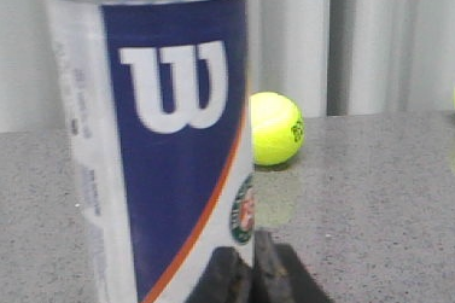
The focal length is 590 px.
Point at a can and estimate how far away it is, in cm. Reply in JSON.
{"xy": [150, 50], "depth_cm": 19.3}
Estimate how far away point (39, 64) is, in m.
0.642
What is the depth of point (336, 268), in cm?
40.5
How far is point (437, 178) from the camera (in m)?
0.529
